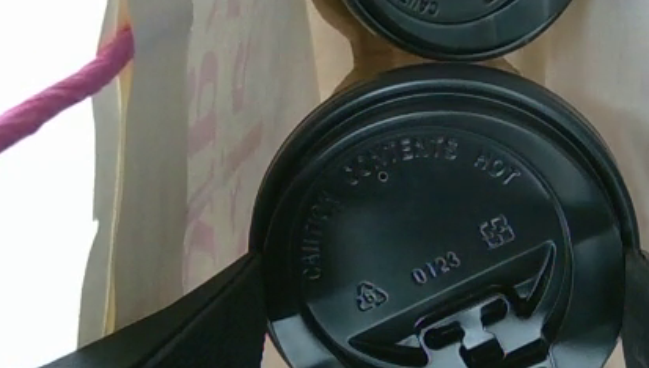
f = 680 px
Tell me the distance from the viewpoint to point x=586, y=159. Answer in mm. 131
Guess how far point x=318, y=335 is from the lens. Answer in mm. 149
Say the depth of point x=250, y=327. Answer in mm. 131
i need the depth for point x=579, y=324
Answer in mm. 136
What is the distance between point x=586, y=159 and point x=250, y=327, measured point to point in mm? 73
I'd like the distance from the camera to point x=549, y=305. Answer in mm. 138
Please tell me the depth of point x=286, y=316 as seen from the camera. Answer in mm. 149
